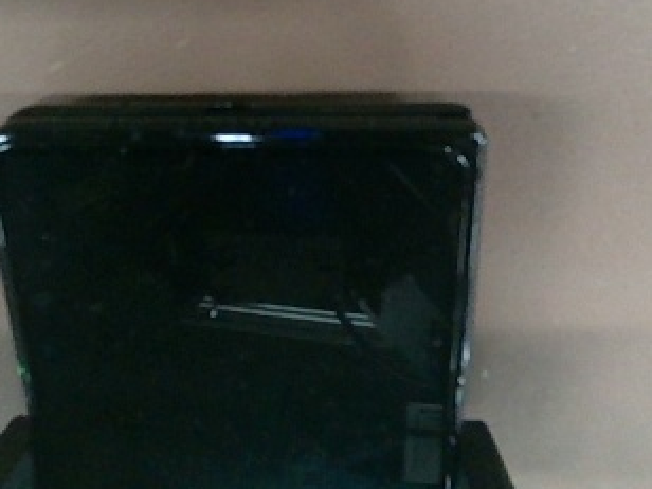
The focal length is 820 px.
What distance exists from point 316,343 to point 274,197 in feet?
0.084

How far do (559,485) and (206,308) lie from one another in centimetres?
8.8

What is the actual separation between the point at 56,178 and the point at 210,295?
0.029 metres

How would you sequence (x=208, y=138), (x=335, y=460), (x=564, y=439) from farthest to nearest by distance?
(x=564, y=439), (x=335, y=460), (x=208, y=138)

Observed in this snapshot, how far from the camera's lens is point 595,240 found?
142 millimetres

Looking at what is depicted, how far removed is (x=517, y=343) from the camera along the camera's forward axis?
0.502 feet

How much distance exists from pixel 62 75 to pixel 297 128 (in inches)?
1.56

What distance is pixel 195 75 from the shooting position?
4.93 inches

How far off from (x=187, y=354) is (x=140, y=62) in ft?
0.152

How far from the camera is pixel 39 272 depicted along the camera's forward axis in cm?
12.6

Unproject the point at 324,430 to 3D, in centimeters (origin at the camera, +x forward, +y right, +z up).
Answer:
(13.7, 0.0, -3.0)

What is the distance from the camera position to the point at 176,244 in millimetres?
123

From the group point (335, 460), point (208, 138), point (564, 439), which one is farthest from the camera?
point (564, 439)

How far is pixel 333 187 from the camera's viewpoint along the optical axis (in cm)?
11.7

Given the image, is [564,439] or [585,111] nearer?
[585,111]

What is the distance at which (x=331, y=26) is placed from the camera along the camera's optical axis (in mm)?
122

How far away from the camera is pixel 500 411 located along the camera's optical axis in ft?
0.529

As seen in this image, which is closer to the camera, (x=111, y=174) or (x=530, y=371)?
(x=111, y=174)

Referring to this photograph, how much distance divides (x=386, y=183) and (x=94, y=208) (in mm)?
43

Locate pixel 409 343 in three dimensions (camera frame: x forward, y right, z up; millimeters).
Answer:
(129, 13, -15)

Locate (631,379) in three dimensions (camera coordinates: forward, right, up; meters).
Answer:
(0.158, 0.057, -0.025)

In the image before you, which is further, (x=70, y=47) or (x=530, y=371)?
(x=530, y=371)

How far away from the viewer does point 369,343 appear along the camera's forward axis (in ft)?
0.423
